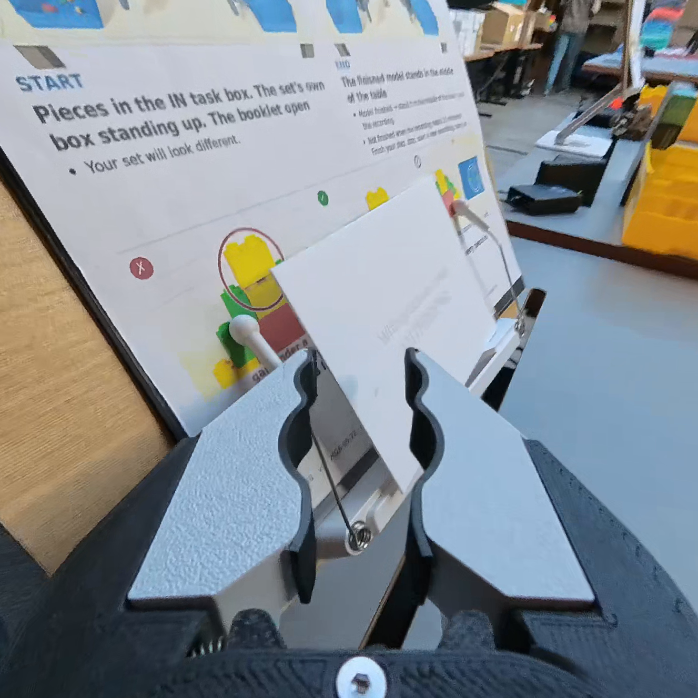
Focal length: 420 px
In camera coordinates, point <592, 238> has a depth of 64.5 cm.
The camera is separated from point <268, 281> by 16.1 cm.
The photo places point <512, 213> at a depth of 72.0 cm.
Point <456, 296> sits 23.4 cm from the camera.
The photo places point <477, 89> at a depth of 487.1 cm.
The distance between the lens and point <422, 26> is 25.7 cm.
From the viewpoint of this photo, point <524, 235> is 68.7 cm away.
